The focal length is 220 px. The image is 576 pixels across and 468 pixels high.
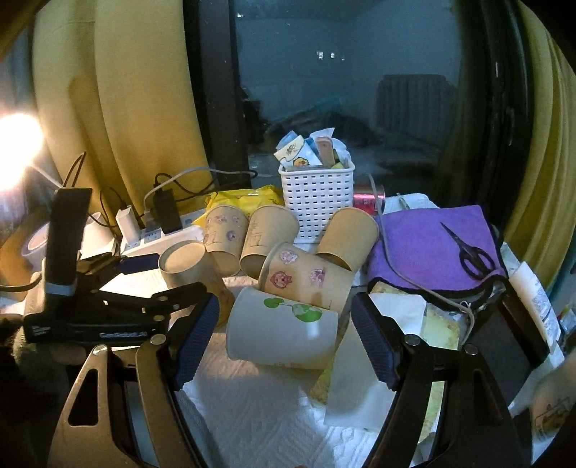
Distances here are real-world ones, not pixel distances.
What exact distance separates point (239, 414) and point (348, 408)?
0.319 feet

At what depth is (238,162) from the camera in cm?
38.8

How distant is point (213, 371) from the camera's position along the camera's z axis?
0.586ft

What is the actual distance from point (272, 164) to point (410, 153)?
400mm

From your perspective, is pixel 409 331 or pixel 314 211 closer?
pixel 409 331

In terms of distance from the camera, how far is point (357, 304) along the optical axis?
0.343 ft

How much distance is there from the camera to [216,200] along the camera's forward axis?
33.3 centimetres

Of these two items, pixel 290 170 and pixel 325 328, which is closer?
pixel 325 328

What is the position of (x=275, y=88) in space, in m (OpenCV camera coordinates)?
(-0.018, -0.286, 0.357)

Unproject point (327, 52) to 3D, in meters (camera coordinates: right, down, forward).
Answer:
(0.085, -0.373, 0.326)

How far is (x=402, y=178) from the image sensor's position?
1.784 ft

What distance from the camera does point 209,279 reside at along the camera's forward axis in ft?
0.684

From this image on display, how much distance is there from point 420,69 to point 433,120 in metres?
0.160

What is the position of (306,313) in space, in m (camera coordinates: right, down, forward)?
(0.016, 0.059, 0.165)

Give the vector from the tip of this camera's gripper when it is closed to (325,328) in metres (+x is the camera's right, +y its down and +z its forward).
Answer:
(0.029, 0.032, 0.028)

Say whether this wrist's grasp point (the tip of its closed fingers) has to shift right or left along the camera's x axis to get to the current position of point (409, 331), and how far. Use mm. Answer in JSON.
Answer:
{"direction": "right", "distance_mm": 91}

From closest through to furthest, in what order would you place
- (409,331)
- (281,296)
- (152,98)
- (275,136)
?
(409,331) → (281,296) → (152,98) → (275,136)

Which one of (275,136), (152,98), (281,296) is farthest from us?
(275,136)

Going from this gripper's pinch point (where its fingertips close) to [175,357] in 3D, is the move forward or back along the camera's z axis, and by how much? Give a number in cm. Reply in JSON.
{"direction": "back", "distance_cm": 6.4}

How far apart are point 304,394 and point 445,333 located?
12.9cm

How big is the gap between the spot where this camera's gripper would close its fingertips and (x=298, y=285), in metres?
0.064

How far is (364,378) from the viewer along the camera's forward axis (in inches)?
4.47

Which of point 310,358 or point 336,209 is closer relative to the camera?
point 310,358

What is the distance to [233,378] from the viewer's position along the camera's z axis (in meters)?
0.174

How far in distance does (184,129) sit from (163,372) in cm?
35.4

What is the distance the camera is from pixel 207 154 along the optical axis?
363 millimetres

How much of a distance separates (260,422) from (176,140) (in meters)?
0.391
